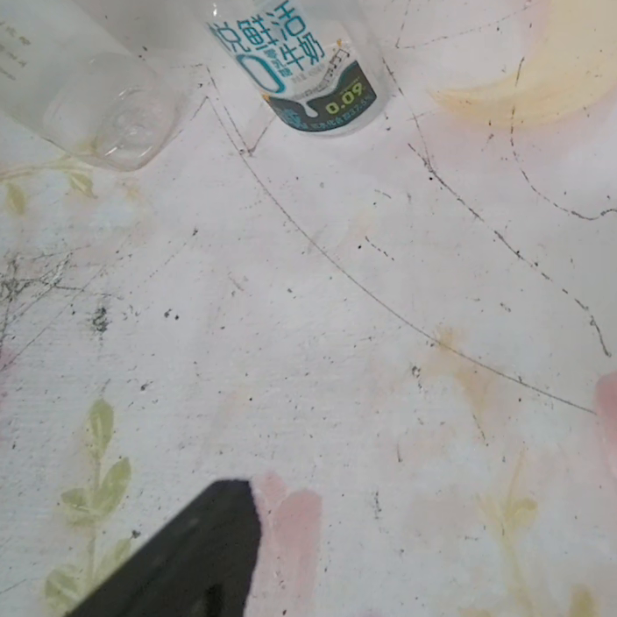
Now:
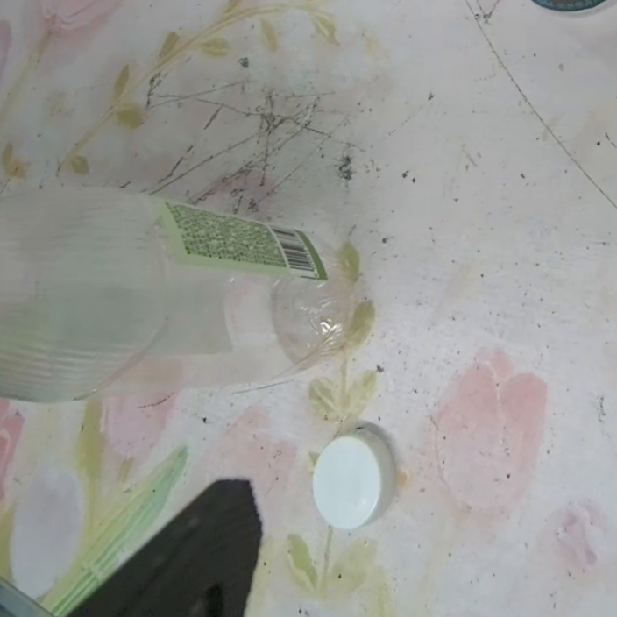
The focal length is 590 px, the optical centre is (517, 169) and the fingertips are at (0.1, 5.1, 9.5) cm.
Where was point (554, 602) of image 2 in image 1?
out of view
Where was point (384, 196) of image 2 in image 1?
[144, 341]
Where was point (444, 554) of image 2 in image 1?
out of view
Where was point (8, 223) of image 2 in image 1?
out of view
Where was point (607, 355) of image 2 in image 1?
[380, 447]
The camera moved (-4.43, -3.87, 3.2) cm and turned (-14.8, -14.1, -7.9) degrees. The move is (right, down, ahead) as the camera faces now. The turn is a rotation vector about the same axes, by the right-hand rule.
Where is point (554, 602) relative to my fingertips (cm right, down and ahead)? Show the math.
Match in image 1: out of view, so can't triangulate
Depth: about 25.3 cm
Right of the camera: about 1.6 cm
Down from the camera: about 17.4 cm
From the fingertips = (right, down, depth) - fingertips = (1.6, 17.4, 25.3) - (0.1, 5.1, 9.5) = (1.5, 12.3, 15.8) cm
Would closing now pinch that exact spot? no
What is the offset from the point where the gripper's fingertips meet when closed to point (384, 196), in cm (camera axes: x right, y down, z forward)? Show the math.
Match in image 1: (144, 341)
Lens distortion: small
Corrected for the turn = (144, 341) rotated by (14.8, 14.1, 7.9) degrees = (323, 138)
Shift in x = 323 - 384 = -61 px
Pixels from centre = 323 - 517 = -194 px
Depth = (focal length * move right - pixels from centre * move ahead) / shift = (590 * (-4.43) - (-194) * 3.2) / (-61) = (-2613.7 - (-620.8)) / (-61) = -1992.9 / (-61) = 32.7 cm
Right of the camera = (x - centre x) * depth / focal length = (384 - 517) * 32.7 / 590 = -7.4 cm
Down from the camera = (y - centre y) * depth / focal length = (196 - 169) * 32.7 / 590 = 1.5 cm
From the fingertips = (right, down, depth) - fingertips = (-7.4, 1.5, 32.7) - (0.1, 5.1, 9.5) = (-7.5, -3.6, 23.2) cm
Would closing now pinch that exact spot? no
